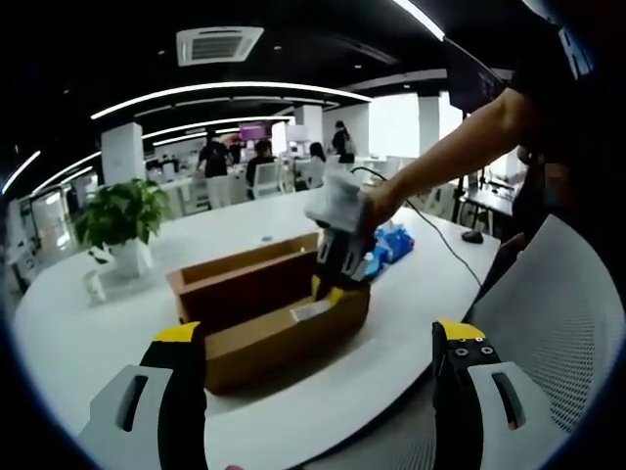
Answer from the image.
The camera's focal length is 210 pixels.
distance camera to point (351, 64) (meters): 3.401
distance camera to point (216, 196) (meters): 2.686
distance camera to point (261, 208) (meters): 1.061
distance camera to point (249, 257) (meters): 0.507
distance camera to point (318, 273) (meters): 0.331
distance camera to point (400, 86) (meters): 4.191
